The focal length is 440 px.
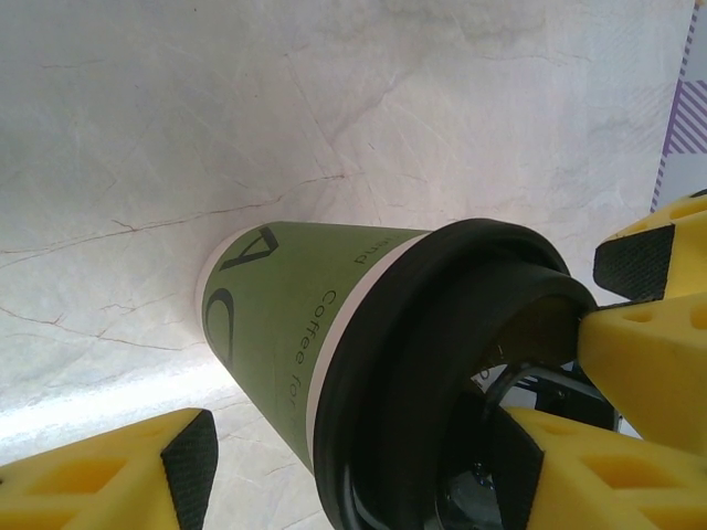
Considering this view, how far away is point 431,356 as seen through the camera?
83 mm

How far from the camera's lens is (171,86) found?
15.1cm

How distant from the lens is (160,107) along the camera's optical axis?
0.15 m

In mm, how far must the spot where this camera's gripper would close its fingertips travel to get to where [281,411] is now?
22

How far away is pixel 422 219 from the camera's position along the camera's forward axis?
0.25 m

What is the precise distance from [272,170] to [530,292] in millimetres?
125

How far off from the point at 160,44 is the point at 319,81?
0.220ft

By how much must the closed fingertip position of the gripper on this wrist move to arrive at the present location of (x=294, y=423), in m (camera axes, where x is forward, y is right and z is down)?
(0.005, -0.013, 0.000)

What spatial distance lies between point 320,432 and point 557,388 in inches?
2.21

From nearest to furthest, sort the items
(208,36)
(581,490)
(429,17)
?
(581,490)
(208,36)
(429,17)

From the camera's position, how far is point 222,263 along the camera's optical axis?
16.1 cm

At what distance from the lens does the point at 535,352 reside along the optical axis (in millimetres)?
98

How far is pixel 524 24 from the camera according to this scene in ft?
0.91

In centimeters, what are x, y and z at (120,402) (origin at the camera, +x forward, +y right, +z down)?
(16.2, -8.5, 5.1)

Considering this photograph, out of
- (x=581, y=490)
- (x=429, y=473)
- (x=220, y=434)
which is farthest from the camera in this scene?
(x=220, y=434)

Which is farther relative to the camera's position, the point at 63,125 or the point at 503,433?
the point at 63,125

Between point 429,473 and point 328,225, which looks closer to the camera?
point 429,473

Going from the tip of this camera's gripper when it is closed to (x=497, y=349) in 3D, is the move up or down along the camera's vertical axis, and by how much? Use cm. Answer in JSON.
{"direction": "up", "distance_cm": 1.8}

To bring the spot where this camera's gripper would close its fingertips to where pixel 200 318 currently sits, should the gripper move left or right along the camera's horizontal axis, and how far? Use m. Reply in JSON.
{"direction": "left", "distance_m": 0.060}

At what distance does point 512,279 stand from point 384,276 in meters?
0.03

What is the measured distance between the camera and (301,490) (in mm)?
232

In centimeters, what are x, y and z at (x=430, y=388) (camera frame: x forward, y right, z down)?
(8.0, 1.5, 2.2)

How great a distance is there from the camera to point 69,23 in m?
0.13

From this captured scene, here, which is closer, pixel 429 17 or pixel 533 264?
pixel 533 264

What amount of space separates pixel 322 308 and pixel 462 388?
36 millimetres

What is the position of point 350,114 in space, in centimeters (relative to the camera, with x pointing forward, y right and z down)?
(20.3, 0.2, -7.1)

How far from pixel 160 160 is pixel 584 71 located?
1.115ft
